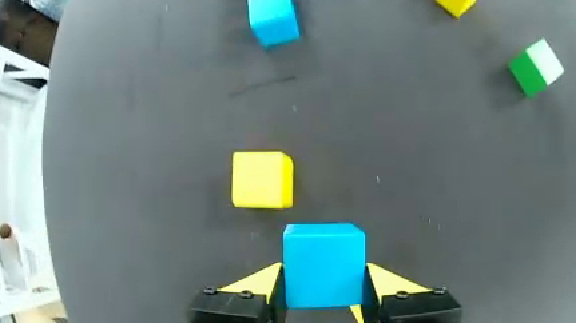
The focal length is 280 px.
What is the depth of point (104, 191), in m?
0.20
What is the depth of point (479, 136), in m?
0.18
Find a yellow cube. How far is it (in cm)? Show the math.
Location: (263, 179)
Edges: (262, 151), (262, 208)
Span in pixels = 208 - 151 = 57 px
Physical span ≈ 3.3 cm
Distance from the camera = focal length × physical span / span in pixels = 280 × 3.3 / 57 = 16.2 cm
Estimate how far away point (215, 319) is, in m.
0.07
